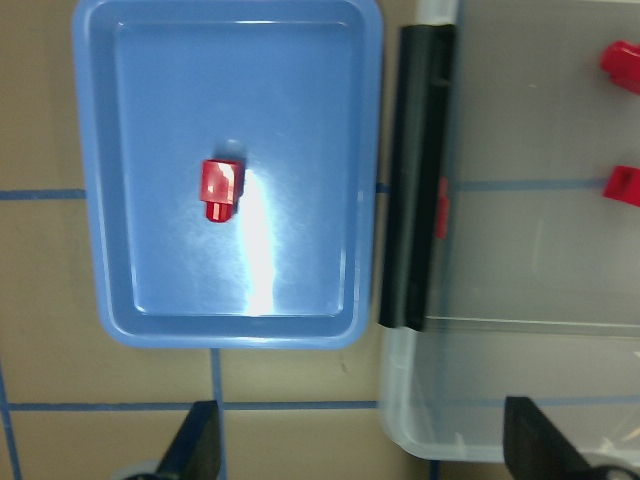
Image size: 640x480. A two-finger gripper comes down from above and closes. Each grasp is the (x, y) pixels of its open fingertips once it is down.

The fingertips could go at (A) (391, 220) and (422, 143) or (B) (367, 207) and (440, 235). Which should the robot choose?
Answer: B

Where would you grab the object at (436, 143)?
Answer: [[366, 180], [447, 184]]

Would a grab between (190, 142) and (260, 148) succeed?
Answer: No

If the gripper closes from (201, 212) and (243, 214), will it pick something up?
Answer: Yes

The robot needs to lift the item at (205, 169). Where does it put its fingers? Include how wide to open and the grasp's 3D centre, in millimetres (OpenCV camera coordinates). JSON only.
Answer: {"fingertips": [[195, 186], [252, 193]], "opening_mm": 54, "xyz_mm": [-94, -50, 440]}

